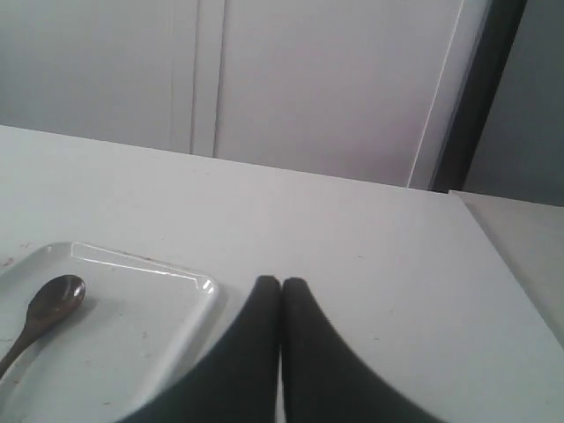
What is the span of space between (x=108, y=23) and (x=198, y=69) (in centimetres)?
21.8

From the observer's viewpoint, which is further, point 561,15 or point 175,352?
point 561,15

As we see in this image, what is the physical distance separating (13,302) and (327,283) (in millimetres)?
313

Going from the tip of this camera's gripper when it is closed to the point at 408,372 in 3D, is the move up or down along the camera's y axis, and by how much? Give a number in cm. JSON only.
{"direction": "down", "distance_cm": 12.7}

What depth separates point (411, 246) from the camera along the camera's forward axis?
1.947ft

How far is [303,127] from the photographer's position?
37.99 inches

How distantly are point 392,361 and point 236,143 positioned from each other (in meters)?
0.699

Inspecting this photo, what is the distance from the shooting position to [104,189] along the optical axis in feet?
2.146

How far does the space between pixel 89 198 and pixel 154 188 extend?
0.313ft

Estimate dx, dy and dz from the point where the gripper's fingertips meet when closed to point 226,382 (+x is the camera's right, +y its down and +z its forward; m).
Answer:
(-0.008, -0.003, -0.054)

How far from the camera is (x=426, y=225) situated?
0.657 m

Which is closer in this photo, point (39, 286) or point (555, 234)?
point (39, 286)

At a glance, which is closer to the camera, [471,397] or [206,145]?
[471,397]

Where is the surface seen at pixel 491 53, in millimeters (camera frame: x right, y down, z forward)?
(404, -265, 842)

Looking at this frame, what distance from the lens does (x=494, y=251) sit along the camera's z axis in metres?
0.603

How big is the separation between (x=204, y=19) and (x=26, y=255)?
2.039ft

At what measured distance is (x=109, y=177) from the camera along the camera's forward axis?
693 millimetres

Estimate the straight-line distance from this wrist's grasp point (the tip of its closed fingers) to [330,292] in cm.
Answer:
37.2

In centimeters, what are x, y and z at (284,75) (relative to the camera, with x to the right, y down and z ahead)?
(0.7, -24.7, 92.7)

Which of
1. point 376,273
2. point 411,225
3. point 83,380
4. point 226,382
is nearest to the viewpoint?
point 226,382

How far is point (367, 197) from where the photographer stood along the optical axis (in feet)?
2.387

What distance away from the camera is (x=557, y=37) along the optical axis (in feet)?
2.693

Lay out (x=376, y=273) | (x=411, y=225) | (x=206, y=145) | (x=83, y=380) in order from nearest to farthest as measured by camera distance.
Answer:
(x=83, y=380) → (x=376, y=273) → (x=411, y=225) → (x=206, y=145)

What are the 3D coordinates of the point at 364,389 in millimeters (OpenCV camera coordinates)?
(12, 29, 64)

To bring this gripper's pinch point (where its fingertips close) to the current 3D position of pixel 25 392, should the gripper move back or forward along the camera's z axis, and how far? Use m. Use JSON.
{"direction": "forward", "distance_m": 0.204}

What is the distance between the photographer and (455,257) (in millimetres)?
578

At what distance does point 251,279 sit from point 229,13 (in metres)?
0.628
